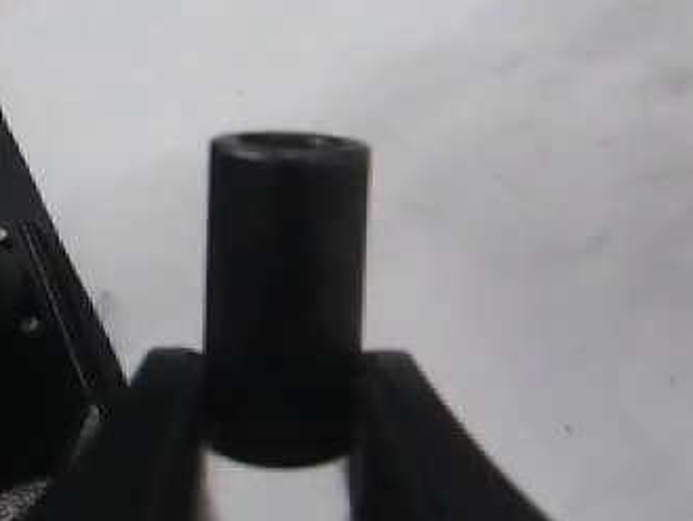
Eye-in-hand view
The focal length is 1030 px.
[INFO] viewer distance to the black sleeve at column 289, row 279: 4 inches.
[INFO] the point at column 515, row 226 vs the point at column 135, row 220 closest: The point at column 515, row 226.
[INFO] the point at column 45, row 7–the black sleeve at column 289, row 279 distance: 24 inches.
[INFO] the point at column 144, row 58 z-depth: 22 inches.
